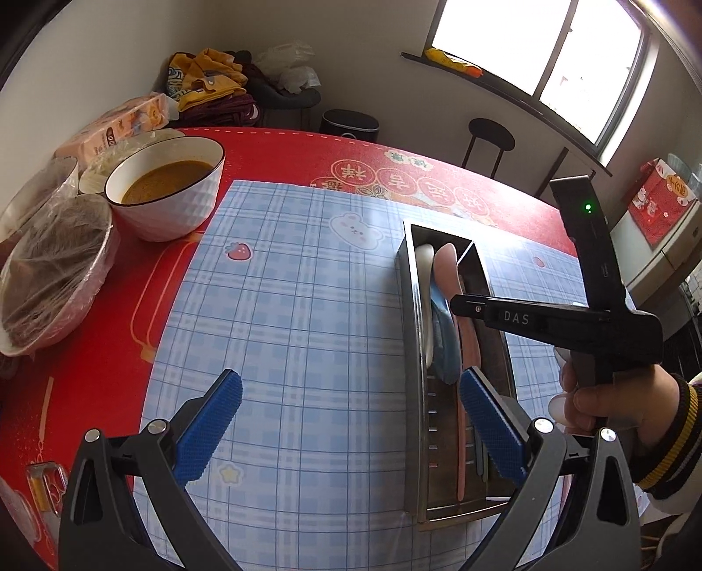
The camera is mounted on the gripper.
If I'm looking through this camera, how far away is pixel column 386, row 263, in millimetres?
294 mm
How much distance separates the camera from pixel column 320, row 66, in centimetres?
81 cm
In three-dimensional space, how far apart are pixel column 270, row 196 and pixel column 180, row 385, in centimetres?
25 cm
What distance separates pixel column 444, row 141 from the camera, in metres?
1.08 m
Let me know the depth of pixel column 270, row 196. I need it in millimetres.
322 mm
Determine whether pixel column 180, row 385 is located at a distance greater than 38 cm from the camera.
No
